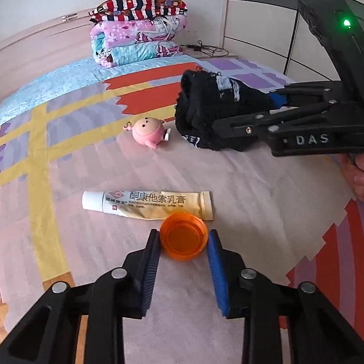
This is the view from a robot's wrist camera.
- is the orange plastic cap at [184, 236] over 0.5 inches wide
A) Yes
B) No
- A)
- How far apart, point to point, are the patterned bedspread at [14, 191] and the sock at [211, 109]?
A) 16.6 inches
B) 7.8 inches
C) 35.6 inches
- B)
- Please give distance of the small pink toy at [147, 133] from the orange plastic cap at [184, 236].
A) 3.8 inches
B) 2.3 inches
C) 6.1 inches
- A)
